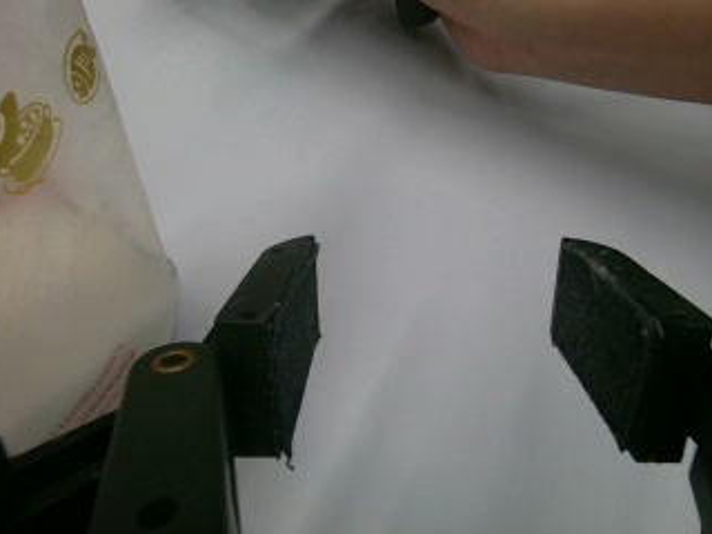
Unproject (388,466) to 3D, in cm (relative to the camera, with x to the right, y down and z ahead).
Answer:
(1.2, 7.4, 18.0)

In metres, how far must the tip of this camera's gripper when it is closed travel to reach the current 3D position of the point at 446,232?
0.127

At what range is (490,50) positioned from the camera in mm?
262

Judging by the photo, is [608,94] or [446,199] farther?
[608,94]

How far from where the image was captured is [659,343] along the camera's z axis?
0.228ft

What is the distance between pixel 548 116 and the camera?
0.927 ft

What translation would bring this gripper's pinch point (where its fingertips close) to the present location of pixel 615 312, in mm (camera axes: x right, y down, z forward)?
(27, 6, -30)

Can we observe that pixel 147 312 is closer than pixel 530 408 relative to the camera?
Yes

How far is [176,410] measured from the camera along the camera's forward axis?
0.062 m

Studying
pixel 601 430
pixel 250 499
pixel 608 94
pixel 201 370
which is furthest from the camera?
pixel 608 94

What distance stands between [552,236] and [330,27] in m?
0.182

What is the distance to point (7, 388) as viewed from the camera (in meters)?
0.095

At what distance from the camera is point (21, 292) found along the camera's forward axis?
92mm

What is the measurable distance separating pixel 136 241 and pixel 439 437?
0.427 ft

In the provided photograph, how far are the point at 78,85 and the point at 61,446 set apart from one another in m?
0.067

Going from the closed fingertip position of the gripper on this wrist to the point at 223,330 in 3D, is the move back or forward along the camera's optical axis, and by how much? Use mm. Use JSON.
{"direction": "back", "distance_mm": 36}

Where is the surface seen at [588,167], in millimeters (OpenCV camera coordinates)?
(133, -57, 267)

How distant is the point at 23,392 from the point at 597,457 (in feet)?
0.641

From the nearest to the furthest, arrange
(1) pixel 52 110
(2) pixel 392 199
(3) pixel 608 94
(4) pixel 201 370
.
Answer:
1. (4) pixel 201 370
2. (1) pixel 52 110
3. (2) pixel 392 199
4. (3) pixel 608 94

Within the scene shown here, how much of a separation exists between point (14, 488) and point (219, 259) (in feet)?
0.504

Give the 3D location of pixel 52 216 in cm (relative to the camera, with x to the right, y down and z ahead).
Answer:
(-5.7, -0.9, 9.4)

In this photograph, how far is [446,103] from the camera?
0.905 ft

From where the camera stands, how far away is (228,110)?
0.831 ft

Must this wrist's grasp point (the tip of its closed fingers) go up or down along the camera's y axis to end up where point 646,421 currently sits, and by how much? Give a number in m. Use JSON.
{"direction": "down", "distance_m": 0.023}

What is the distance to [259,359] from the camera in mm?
74

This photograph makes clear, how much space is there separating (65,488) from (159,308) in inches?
2.91

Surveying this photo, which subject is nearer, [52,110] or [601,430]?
[52,110]
